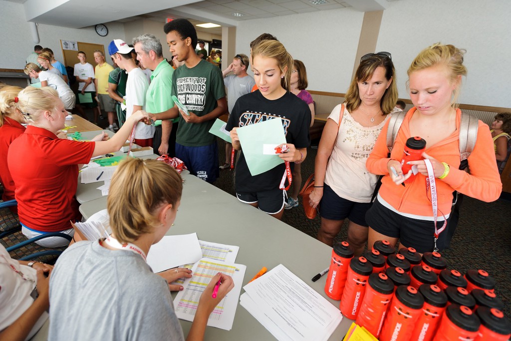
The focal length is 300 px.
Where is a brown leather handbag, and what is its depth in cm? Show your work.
Pixel: (311, 183)
Endpoints: (305, 215), (342, 104)
Apparent span = √((342 - 305)² + (215 - 104)²) = 117 px
Real span ≈ 66.2 cm
Depth = focal length · real span / apparent span = 300 · 66.2 / 117 = 169.7 cm
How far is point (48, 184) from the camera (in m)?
1.450
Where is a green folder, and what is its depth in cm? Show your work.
Pixel: (258, 143)
Endpoints: (253, 175), (268, 120)
Apparent span = √((268 - 253)² + (175 - 120)²) = 57 px
Real span ≈ 25.3 cm
Depth = focal length · real span / apparent span = 300 · 25.3 / 57 = 133.2 cm
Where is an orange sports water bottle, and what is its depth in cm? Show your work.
Pixel: (355, 286)
Endpoints: (347, 317), (363, 256)
Apparent span = √((363 - 347)² + (317 - 256)²) = 63 px
Real span ≈ 18.5 cm
Depth = focal length · real span / apparent span = 300 · 18.5 / 63 = 88.1 cm
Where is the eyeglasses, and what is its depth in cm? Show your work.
Pixel: (377, 54)
Endpoints: (360, 58), (390, 54)
Apparent span = √((390 - 360)² + (58 - 54)²) = 30 px
Real span ≈ 14.0 cm
Depth = focal length · real span / apparent span = 300 · 14.0 / 30 = 140.0 cm
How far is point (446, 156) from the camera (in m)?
1.102
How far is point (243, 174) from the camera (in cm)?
156.2
